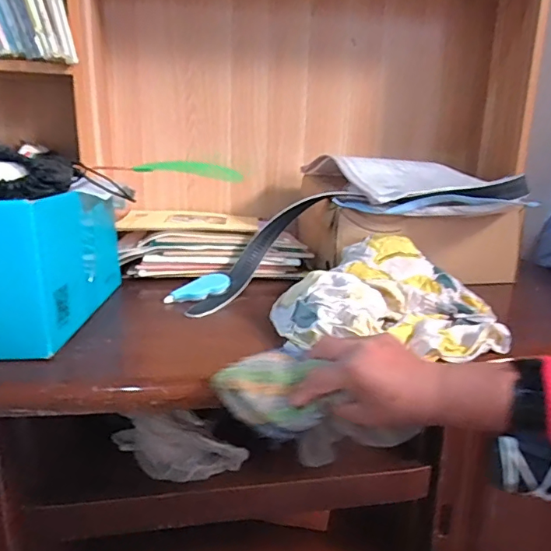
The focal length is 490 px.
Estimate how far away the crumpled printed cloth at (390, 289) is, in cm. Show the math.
Edge pixels: (269, 316), (511, 333)
Real span ≈ 30.0 cm
Apparent span = √((511 - 269)² + (333 - 316)²) = 243 px
Depth = focal length × real span / apparent span = 490 × 30.0 / 243 = 60.5 cm
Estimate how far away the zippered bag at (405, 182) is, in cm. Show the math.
Edge pixels: (304, 175), (529, 189)
Real span ≈ 38.6 cm
Apparent span = √((529 - 304)² + (189 - 175)²) = 225 px
Depth = focal length × real span / apparent span = 490 × 38.6 / 225 = 84.1 cm
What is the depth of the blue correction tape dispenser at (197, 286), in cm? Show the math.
Edge pixels: (163, 300), (230, 280)
Real span ≈ 10.4 cm
Apparent span = √((230 - 163)² + (300 - 280)²) = 70 px
Depth = focal length × real span / apparent span = 490 × 10.4 / 70 = 72.8 cm
